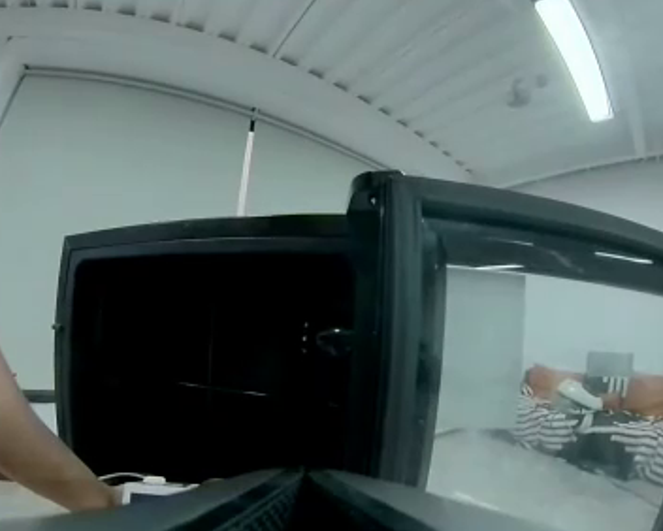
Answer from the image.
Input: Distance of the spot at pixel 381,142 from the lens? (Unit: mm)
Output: ~2636 millimeters
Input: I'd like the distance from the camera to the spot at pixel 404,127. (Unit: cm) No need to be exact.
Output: ~281 centimeters
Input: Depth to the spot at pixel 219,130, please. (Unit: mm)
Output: ~1996 millimeters
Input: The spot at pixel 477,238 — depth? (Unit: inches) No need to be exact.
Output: ~7 inches
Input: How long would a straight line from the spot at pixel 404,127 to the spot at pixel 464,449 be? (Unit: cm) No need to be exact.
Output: ~313 centimeters
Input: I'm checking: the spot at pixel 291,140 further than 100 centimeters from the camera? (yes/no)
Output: yes
